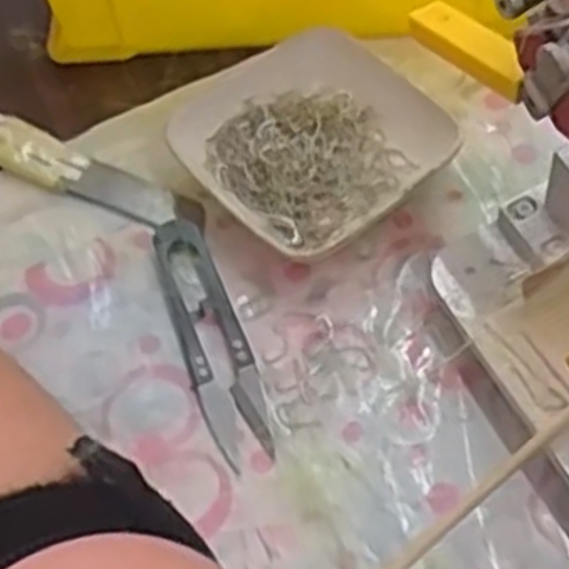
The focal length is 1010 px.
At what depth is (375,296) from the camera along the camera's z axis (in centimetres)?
38.9

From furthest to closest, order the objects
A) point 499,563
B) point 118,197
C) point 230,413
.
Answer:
point 118,197 → point 230,413 → point 499,563

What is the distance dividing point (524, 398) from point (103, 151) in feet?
0.69

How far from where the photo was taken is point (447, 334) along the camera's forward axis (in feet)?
1.24

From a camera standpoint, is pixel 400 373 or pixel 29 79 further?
pixel 29 79

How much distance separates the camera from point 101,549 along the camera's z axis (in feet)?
0.63

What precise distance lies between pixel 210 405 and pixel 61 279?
0.08 metres

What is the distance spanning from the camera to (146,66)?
1.532ft

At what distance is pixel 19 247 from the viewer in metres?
0.42

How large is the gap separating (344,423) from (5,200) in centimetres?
17.3

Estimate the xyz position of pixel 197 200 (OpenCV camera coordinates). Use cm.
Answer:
(-3.6, -3.5, 42.6)

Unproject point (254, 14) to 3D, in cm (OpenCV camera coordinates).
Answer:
(-1.4, -12.4, 45.8)

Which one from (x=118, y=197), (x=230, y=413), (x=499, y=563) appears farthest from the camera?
(x=118, y=197)

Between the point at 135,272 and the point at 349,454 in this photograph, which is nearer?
the point at 349,454

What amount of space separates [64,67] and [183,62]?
0.05 meters

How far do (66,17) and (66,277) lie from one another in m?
0.12

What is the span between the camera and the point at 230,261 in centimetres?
40.1

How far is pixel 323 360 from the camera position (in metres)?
0.38

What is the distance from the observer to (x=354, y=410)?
0.37 meters

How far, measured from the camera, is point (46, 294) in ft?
1.33

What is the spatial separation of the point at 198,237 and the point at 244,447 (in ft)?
0.28

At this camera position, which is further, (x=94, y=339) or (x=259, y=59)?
(x=259, y=59)

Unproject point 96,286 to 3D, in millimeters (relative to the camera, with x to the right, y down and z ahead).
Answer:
(-72, 0, 404)
